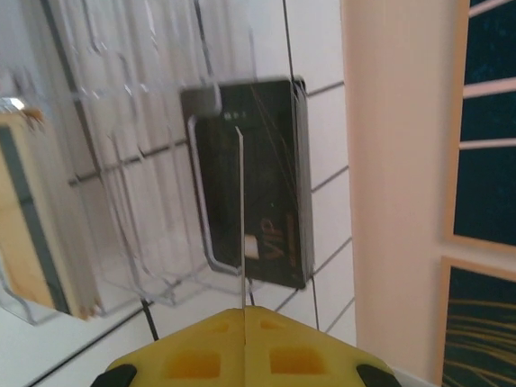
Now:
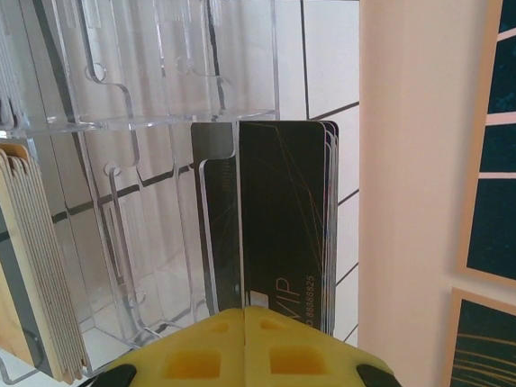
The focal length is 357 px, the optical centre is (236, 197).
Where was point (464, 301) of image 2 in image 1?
[453, 269]
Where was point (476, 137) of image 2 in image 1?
[455, 108]
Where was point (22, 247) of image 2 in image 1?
[42, 197]
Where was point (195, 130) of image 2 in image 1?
[185, 97]
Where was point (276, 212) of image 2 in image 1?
[257, 160]
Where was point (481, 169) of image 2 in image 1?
[461, 139]
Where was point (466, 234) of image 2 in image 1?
[451, 203]
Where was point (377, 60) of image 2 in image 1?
[359, 41]
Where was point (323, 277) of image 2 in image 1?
[301, 215]
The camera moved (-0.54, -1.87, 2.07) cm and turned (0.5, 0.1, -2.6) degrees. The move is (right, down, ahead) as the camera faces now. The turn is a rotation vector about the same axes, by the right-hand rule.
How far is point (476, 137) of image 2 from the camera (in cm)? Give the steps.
Match in image 1: (455, 108)
Lens distortion: small
With the camera's turn undone = (455, 108) rotated by (-0.5, -0.1, 2.6) degrees = (457, 121)
Shift in x = 457 - 476 = -19 px
Pixels from centre = 457 - 236 = 221 px
Depth = (focal length * move right - pixels from centre * move ahead) / shift = (357 * (-0.54) - 221 * 2.07) / (-19) = (-192.78 - 457.47) / (-19) = -650.25 / (-19) = 34.2 cm
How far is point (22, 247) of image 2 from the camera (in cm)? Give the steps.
Match in image 1: (42, 197)
Lens distortion: small
With the camera's turn undone = (42, 197) rotated by (-0.5, -0.1, 2.6) degrees = (41, 191)
Shift in y = 191 - 247 = -56 px
Pixels from centre = 191 - 197 = -6 px
Depth = (focal length * move down - pixels from centre * move ahead) / shift = (357 * (-1.87) - (-6) * 2.07) / (-56) = (-667.59 - (-12.42)) / (-56) = -655.17 / (-56) = 11.7 cm
